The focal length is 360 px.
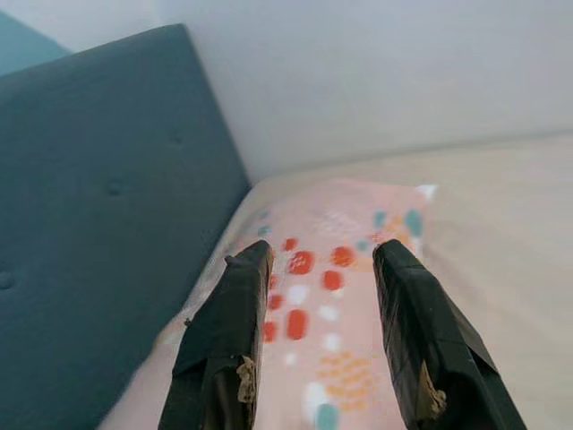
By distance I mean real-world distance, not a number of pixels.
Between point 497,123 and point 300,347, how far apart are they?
0.731 metres

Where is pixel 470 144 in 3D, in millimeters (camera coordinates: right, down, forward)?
(424, -153, 838)

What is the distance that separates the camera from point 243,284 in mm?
81

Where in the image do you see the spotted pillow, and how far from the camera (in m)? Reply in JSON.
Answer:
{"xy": [322, 296], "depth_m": 0.409}

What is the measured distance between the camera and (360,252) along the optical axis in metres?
0.461

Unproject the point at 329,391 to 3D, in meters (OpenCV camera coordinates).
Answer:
(0.038, 0.163, 0.326)

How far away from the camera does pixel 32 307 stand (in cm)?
45.9

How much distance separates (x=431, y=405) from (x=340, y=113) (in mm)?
858

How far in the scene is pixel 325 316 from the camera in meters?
0.387

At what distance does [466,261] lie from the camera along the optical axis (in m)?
0.576

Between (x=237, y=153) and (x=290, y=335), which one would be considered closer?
(x=290, y=335)

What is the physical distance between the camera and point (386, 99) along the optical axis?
32.87 inches

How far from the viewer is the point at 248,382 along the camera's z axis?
67mm

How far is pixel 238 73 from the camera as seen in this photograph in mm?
886

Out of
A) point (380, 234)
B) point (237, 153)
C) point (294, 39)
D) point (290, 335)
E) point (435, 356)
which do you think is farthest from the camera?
point (237, 153)

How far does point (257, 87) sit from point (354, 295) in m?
0.643

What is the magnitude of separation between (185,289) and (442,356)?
0.725 meters
